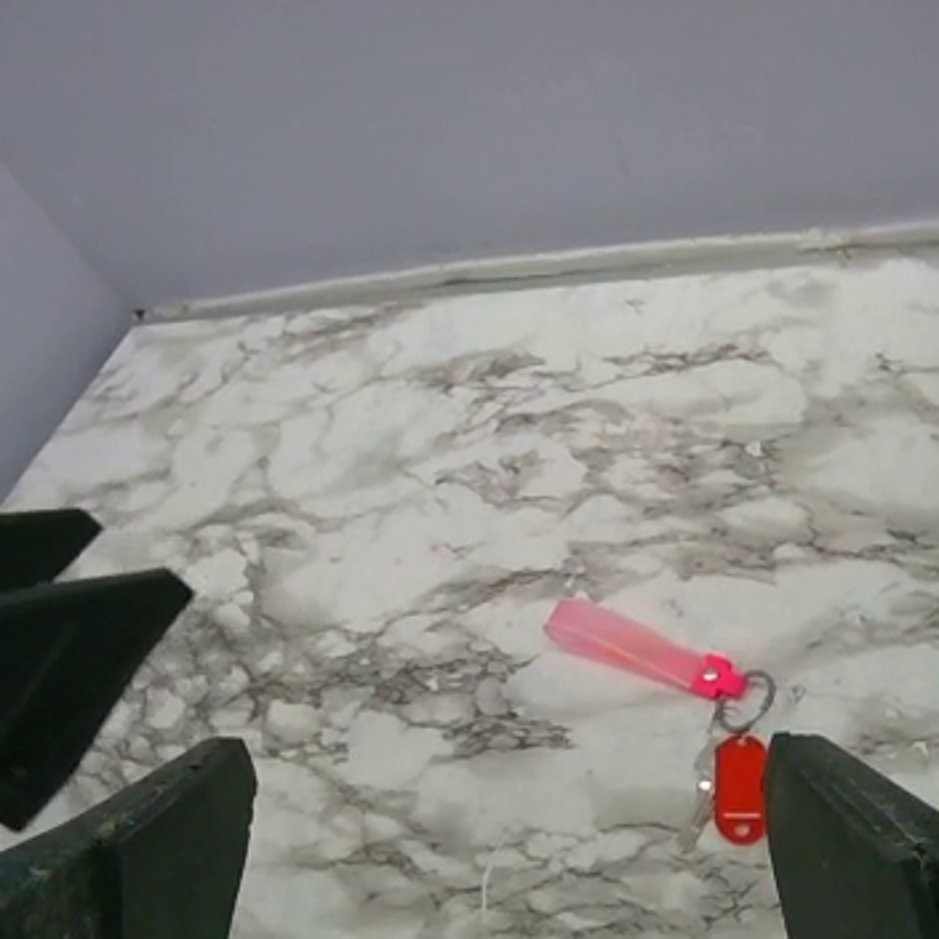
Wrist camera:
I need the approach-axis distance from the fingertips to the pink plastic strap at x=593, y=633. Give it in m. It's 0.230 meters.
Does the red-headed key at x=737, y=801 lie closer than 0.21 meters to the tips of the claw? No.
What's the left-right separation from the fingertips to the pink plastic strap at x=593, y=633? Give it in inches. Close to 1.1 inches right.
